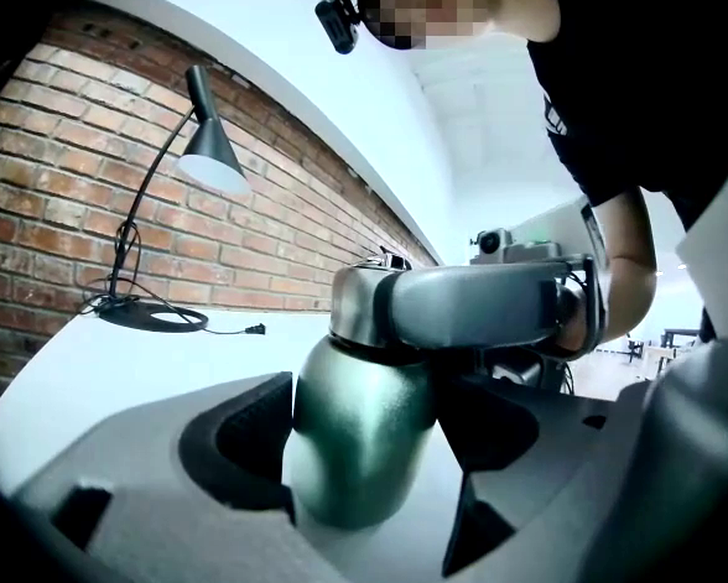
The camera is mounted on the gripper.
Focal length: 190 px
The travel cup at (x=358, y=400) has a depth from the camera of 0.07 metres.
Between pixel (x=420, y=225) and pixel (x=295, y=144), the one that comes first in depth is pixel (x=295, y=144).
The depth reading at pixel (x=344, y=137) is 0.57 metres.
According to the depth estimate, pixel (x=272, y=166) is 0.51 metres from the camera.
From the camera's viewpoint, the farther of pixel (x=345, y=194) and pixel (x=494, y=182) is pixel (x=494, y=182).
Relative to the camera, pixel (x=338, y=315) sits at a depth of 0.09 metres.
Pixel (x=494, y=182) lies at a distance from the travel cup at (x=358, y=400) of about 3.37 metres.
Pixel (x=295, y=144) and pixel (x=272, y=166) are 0.14 metres apart.
